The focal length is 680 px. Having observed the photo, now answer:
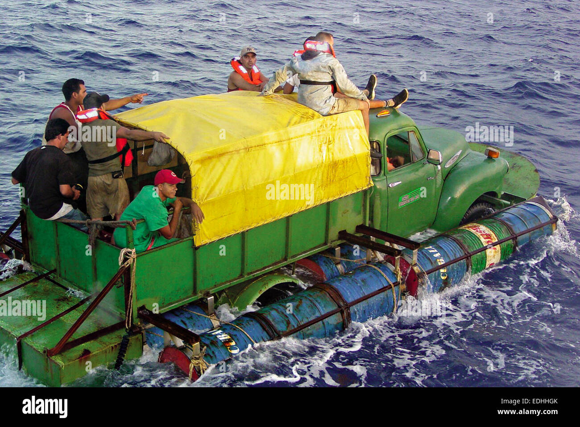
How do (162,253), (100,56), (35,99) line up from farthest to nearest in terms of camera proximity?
(100,56) → (35,99) → (162,253)

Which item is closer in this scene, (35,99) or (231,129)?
(231,129)

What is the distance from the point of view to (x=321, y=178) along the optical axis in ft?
29.4

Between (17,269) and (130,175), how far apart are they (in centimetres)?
188

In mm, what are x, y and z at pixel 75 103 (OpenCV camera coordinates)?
(-2730, -1398, 8688)

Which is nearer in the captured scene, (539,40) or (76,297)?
(76,297)

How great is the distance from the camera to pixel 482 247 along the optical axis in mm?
10531

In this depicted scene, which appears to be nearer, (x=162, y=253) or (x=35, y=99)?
(x=162, y=253)

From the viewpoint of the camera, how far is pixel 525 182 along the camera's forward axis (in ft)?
41.8

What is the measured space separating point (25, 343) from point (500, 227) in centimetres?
736

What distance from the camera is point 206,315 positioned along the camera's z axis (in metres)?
8.22

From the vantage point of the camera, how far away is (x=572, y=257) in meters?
11.9

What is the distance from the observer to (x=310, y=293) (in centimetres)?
883

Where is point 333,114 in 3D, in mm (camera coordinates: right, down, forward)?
(588, -1322, 9148)

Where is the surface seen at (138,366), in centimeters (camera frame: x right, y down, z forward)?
(-167, 170, 756)

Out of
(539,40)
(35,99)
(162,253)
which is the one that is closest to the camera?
(162,253)

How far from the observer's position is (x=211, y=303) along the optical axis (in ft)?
26.8

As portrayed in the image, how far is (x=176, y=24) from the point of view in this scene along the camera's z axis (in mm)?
25875

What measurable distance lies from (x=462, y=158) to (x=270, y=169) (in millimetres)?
4475

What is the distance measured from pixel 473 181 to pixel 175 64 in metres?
13.3

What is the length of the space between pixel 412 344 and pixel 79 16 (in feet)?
67.3

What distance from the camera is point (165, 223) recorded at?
7520mm

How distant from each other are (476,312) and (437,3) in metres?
27.3
